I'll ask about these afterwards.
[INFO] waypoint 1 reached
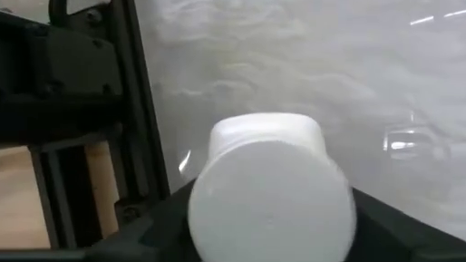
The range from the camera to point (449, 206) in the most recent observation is 0.157 m.
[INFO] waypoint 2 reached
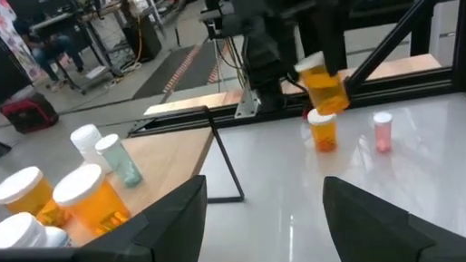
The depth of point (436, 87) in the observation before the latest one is 0.151 m.
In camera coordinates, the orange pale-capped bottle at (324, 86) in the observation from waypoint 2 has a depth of 0.333 m.
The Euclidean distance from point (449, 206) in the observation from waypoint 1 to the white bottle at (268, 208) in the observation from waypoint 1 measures 0.142 m.
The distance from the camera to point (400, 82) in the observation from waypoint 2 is 0.592 m.
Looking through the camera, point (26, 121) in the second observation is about 3.426 m away.
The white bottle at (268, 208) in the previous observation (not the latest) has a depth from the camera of 0.070 m.
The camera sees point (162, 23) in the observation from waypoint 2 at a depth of 4.856 m.
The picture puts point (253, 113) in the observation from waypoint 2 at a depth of 0.658 m.
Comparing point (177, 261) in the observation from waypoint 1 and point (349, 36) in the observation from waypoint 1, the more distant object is point (349, 36) in the observation from waypoint 1.
